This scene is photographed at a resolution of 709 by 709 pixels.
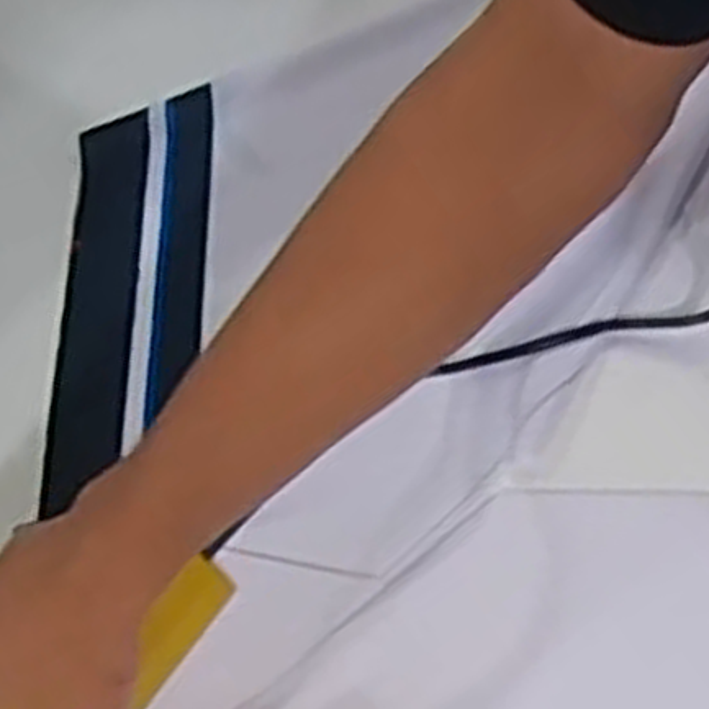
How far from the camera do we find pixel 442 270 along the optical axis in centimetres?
45.0

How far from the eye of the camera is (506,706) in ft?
1.937

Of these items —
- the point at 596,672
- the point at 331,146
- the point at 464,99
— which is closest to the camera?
the point at 464,99

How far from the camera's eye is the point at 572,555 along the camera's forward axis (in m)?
0.611

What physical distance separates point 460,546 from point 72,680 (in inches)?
7.93

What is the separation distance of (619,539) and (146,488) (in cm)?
24.6

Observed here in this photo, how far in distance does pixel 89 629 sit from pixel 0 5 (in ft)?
1.840

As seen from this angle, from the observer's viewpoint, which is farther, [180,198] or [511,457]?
[180,198]

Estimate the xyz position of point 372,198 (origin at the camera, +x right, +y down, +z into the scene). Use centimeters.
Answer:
(0.7, -5.5, 45.1)

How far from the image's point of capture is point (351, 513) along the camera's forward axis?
646mm

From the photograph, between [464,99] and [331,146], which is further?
[331,146]

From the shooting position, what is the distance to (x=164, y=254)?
75.9cm

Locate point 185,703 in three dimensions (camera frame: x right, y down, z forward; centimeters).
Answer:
(-7.7, 16.1, 62.4)

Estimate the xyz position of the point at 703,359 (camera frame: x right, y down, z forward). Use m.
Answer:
(0.182, 0.003, 0.651)

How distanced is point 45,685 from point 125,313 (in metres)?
0.285

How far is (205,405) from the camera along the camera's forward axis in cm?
47.0

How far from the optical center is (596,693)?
1.926ft

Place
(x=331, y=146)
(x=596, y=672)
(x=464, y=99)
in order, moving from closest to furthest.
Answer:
(x=464, y=99) → (x=596, y=672) → (x=331, y=146)

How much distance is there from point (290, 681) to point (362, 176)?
273 millimetres

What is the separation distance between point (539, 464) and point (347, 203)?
0.771ft

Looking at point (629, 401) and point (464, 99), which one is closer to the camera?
point (464, 99)

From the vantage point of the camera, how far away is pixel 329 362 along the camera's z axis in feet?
1.513

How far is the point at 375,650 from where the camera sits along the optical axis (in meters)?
0.618
